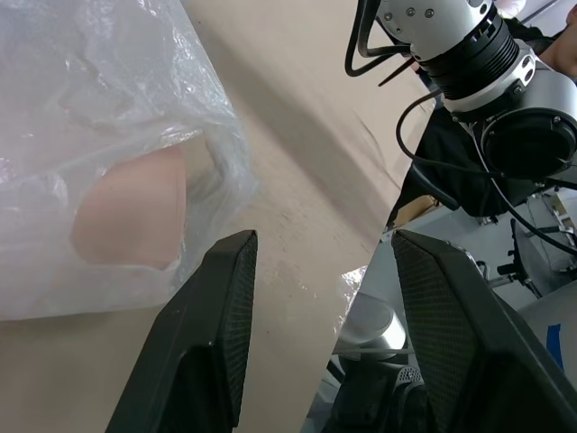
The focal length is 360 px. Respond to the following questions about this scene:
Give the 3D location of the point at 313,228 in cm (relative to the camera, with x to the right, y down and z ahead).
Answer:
(1.7, 0.8, 25.9)

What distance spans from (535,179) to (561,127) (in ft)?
0.154

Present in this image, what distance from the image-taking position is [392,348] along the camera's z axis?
16.10 inches

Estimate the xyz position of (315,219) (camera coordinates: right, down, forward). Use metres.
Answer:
(0.019, 0.001, 0.264)

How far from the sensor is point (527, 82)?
0.797 feet

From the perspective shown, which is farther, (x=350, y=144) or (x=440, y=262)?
(x=350, y=144)

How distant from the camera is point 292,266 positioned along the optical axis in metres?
0.229

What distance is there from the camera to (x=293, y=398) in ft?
0.616

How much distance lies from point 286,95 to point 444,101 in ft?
0.423

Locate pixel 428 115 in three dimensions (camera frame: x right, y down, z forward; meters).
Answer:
(0.209, -0.155, 0.532)

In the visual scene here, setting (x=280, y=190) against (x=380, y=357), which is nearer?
(x=280, y=190)

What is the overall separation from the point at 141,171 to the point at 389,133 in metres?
0.343

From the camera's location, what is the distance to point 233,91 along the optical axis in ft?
0.865

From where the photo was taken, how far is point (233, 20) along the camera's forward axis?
1.002ft

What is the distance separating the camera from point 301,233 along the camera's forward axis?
24.8 centimetres

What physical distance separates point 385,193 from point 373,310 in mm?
167

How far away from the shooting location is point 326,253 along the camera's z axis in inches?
10.12

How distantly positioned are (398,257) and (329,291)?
143mm

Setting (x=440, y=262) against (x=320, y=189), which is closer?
(x=440, y=262)

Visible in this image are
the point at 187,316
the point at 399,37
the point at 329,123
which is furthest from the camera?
the point at 329,123

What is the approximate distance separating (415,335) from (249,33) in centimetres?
30.5

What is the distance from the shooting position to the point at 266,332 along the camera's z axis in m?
0.195

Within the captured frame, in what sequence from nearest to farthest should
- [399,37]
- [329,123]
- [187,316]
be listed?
[187,316] → [399,37] → [329,123]
